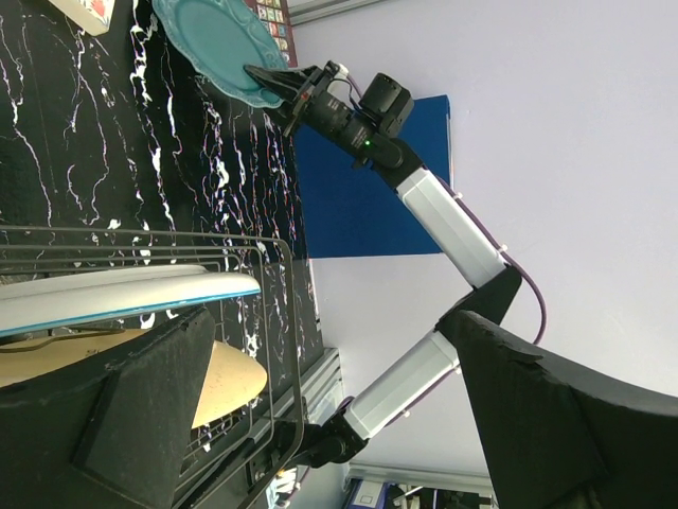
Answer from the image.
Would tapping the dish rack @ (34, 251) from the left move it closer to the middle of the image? yes
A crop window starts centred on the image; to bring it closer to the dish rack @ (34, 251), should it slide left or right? left
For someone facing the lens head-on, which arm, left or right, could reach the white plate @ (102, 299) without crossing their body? right
